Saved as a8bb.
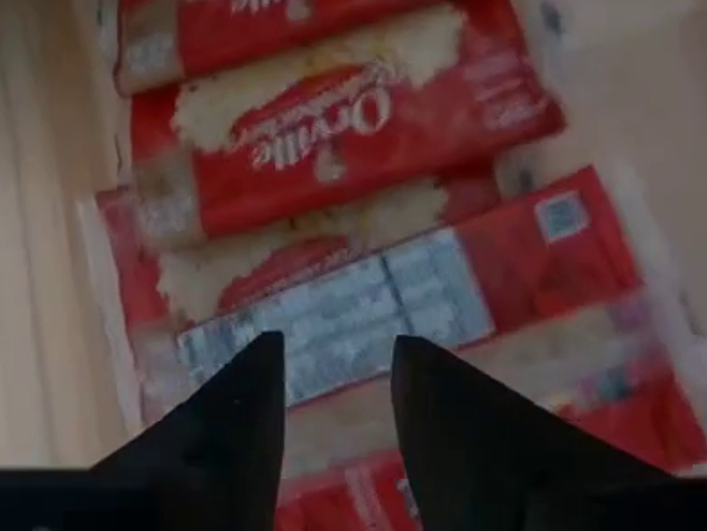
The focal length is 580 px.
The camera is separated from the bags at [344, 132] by 20.8 cm.
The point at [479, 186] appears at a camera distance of 21.3 cm.
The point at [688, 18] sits 21.8 cm from the camera.
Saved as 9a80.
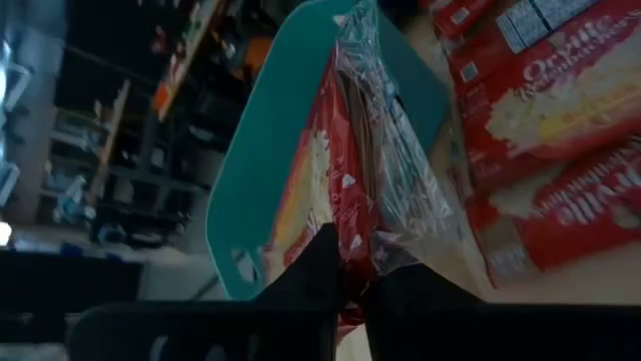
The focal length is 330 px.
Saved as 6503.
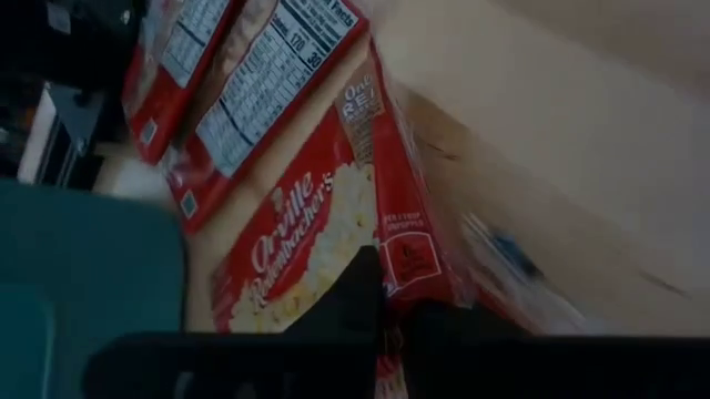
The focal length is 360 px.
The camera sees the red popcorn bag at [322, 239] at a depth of 14.3 cm.
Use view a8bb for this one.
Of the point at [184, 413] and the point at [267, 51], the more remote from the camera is the point at [267, 51].
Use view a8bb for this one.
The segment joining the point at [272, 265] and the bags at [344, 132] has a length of 5.5 cm.
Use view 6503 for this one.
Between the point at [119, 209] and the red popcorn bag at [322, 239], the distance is 14.6 cm.
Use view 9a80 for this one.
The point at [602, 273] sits 17.2 cm from the camera.
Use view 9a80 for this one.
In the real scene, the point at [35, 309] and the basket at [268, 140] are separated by 414.7 cm, point to point.
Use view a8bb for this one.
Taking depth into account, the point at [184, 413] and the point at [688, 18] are 22.8 cm apart.
